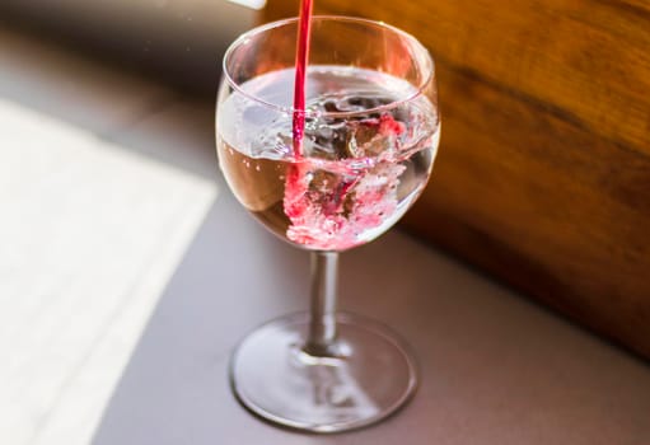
Q: How far would I have to move to get from the glass stem at pixel x=323, y=304 to the wine glass at pixel x=327, y=204 in a straight line in millimetres?
A: around 72 mm
Q: is the camera less than 300 mm away from the glass rim
A: no
Q: How far does the wine glass lie from the point of view of this shot in millimetres?
A: around 566 mm
